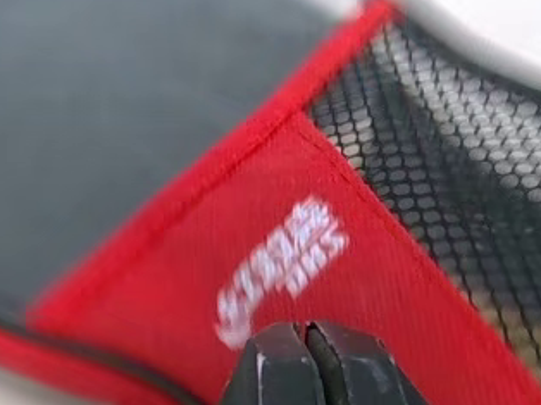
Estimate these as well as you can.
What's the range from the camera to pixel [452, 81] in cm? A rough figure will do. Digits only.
17

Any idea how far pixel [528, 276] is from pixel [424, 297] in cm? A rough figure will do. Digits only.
2

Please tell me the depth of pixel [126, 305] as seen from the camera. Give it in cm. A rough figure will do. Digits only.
14

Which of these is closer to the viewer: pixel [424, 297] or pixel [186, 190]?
pixel [424, 297]

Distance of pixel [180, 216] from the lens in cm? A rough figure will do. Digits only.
14

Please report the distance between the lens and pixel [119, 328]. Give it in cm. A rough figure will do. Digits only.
14

